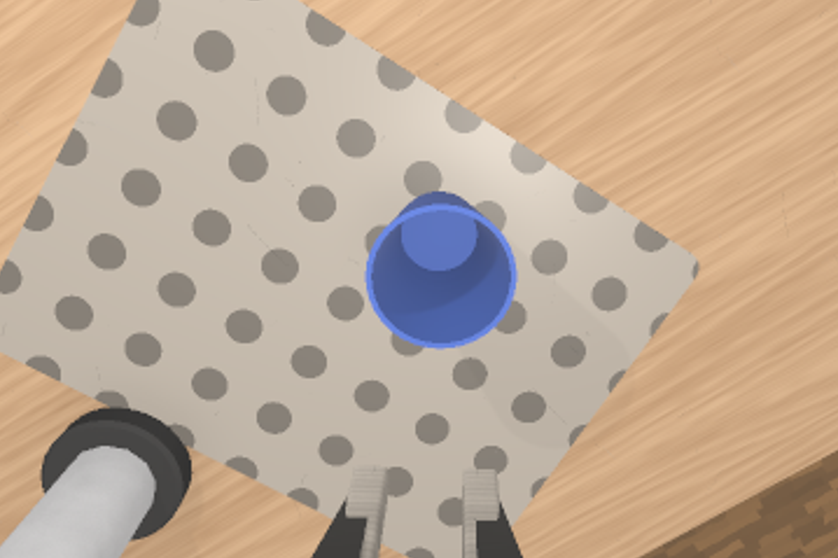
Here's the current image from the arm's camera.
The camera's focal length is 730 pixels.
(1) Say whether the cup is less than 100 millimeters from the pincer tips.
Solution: No
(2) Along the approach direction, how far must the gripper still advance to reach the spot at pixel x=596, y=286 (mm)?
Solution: 299
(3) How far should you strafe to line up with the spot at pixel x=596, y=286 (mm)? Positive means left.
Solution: -96
